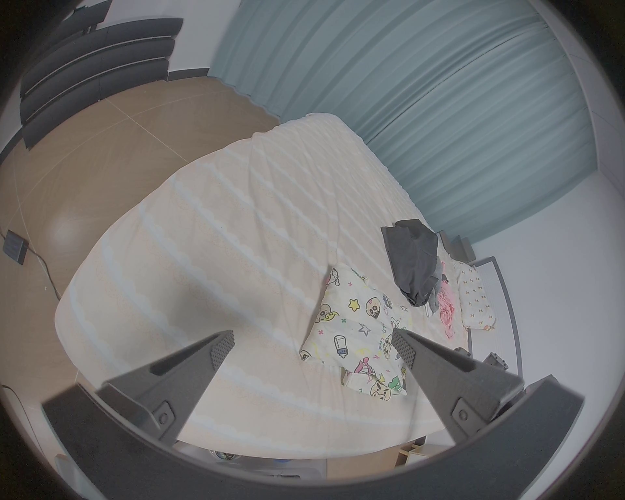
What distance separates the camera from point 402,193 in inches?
41.97

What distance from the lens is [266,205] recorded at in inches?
12.57

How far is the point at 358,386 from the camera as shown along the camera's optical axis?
252 mm

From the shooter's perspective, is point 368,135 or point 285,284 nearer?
point 285,284

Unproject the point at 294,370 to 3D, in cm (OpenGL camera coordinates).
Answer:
(-2.7, -18.2, -22.1)

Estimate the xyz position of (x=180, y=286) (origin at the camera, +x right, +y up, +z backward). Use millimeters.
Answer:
(-168, -46, -179)

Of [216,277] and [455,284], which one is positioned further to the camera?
[455,284]

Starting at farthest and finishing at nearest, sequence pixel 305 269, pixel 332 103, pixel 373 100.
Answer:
pixel 332 103 → pixel 373 100 → pixel 305 269

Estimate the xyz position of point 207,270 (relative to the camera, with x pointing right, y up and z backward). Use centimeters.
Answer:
(-14.3, -2.8, -21.0)

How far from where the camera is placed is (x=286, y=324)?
9.77 inches

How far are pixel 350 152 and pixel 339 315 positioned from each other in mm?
761

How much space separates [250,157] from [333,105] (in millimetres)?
1261

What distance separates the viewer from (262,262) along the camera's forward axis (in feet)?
0.88

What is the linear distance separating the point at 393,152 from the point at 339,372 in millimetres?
1568

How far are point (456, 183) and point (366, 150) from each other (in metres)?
1.02

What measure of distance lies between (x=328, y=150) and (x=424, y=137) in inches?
42.58

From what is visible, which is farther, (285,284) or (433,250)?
(433,250)

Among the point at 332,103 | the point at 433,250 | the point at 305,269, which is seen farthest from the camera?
the point at 332,103

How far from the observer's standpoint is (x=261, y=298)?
0.796ft

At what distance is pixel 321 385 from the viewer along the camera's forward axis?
23.3cm

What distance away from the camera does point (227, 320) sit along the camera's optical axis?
200mm

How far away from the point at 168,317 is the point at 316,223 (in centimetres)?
32.7

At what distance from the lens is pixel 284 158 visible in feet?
1.38
